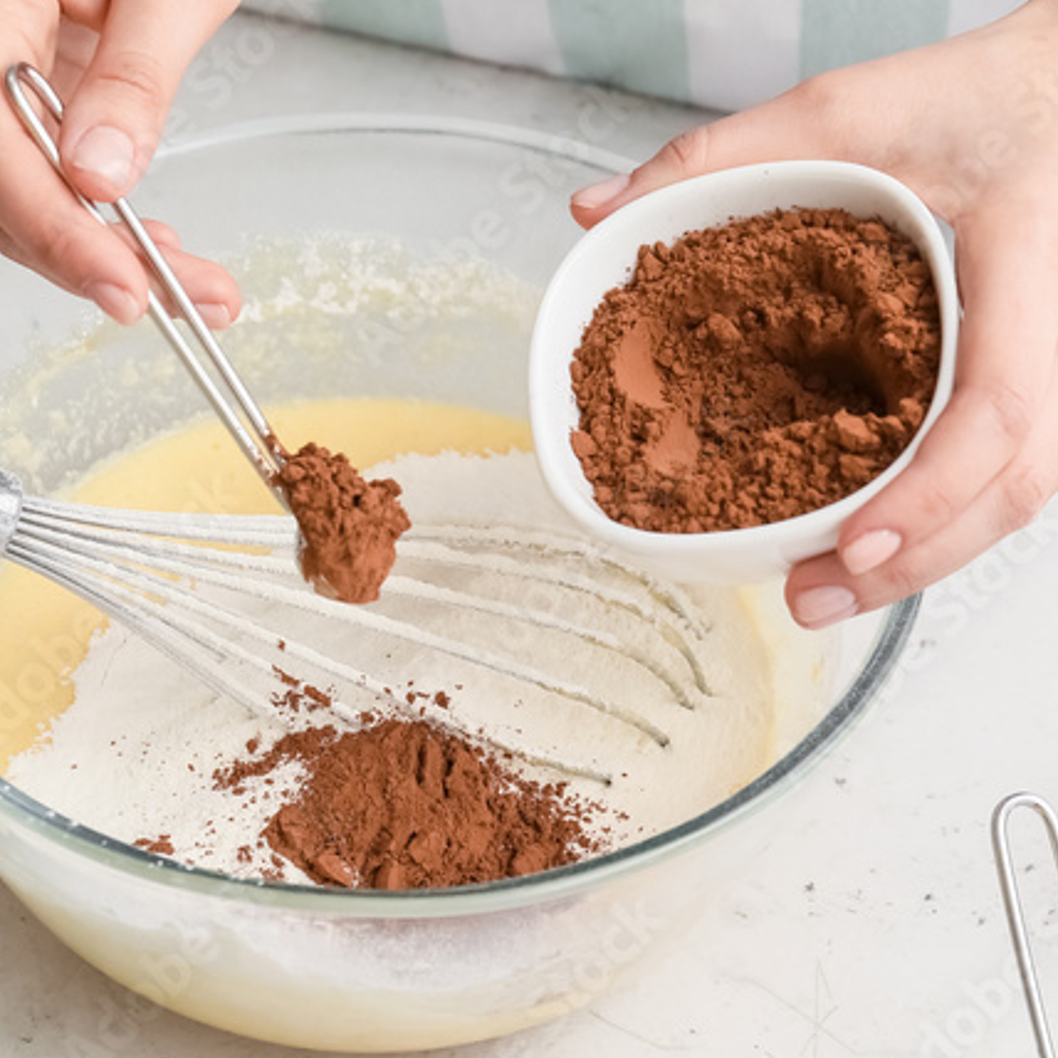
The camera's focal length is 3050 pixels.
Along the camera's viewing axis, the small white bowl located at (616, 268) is 64 cm out.
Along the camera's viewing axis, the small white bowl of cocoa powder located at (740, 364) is 63 cm out.
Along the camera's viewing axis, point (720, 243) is 63 cm out.
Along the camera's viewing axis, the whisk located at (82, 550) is 66 cm out.
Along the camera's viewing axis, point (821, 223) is 62 cm out.
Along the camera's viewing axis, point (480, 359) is 79 cm out.
